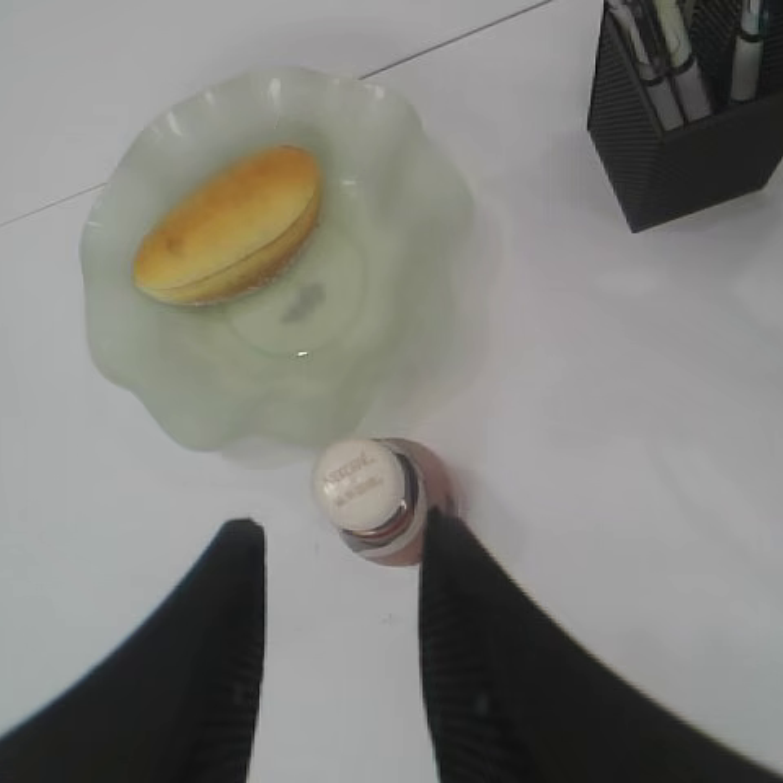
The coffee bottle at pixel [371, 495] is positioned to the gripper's right.
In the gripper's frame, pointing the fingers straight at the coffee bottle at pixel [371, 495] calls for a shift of 1.2 cm right and 6.8 cm down.
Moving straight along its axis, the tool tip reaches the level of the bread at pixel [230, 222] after 32.5 cm.
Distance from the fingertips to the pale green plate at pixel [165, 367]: 34.1 cm.
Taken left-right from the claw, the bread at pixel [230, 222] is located 5.6 cm left.
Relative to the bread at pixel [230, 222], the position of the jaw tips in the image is lower.
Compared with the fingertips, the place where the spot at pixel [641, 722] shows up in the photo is lower.
